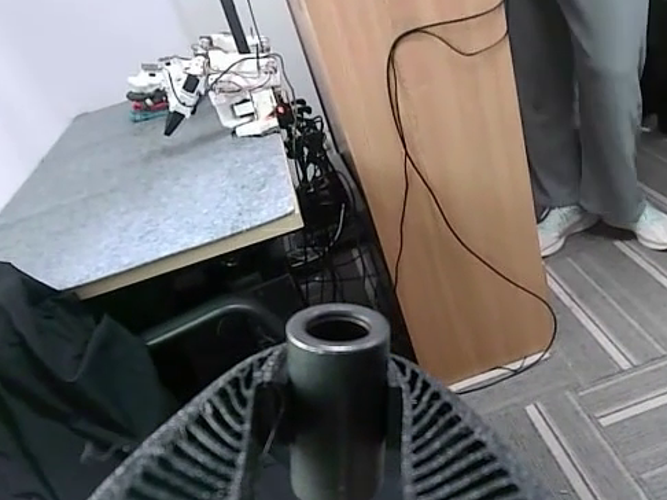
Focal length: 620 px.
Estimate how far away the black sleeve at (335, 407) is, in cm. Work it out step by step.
Actual span ≈ 2.1 cm
Edges: (285, 404), (387, 411)
Span in the image = √((387 - 285)² + (411 - 404)²) = 102 px
Distance from the camera = focal length · actual span / span in the image = 620 · 2.1 / 102 = 12.8 cm
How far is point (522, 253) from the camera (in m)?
1.106
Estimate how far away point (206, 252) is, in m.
0.662
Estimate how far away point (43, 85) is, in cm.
141.0
